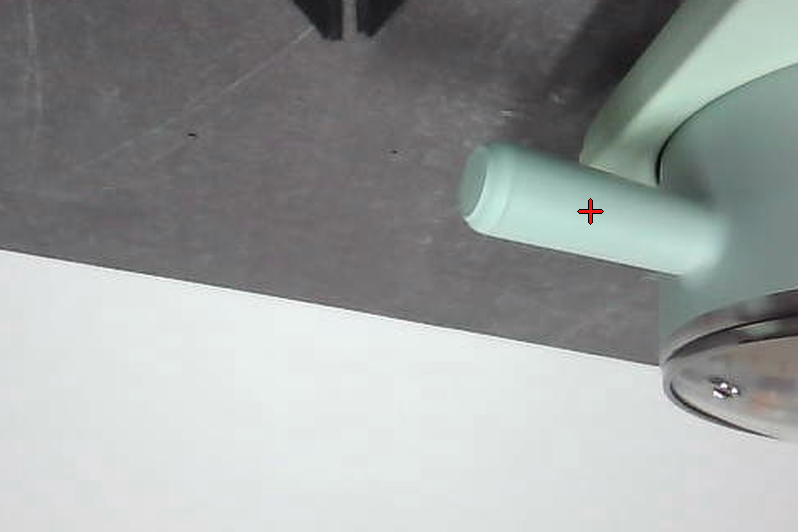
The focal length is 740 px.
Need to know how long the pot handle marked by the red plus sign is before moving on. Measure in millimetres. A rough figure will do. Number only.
87
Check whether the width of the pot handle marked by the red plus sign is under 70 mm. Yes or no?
Yes
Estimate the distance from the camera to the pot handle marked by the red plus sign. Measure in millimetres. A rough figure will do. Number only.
237
